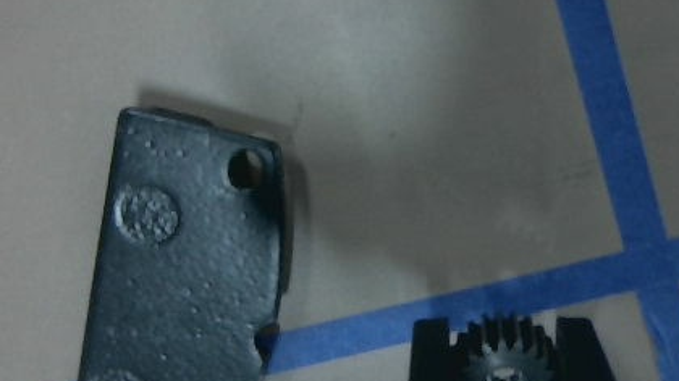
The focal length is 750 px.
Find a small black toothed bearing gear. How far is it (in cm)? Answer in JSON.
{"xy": [506, 352], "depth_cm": 14.5}
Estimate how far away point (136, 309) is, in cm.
16.6
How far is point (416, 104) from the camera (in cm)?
16.5
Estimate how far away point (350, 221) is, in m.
0.171
